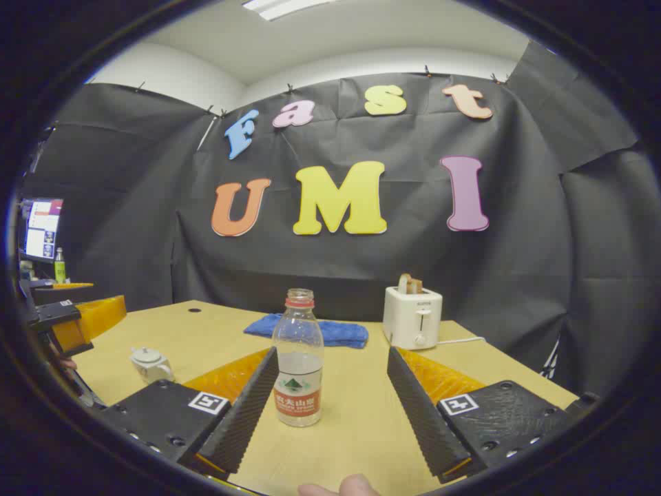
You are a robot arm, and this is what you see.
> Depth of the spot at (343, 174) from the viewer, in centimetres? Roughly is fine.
The camera is 85 centimetres from the spot at (343, 174).
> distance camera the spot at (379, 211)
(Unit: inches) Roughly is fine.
31 inches or so.
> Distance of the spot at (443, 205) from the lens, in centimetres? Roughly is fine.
I'd estimate 71 centimetres.
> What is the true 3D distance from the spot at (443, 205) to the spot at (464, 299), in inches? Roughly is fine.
I get 15 inches.
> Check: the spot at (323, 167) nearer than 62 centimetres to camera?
no
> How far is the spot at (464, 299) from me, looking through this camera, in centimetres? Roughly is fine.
Around 66 centimetres.
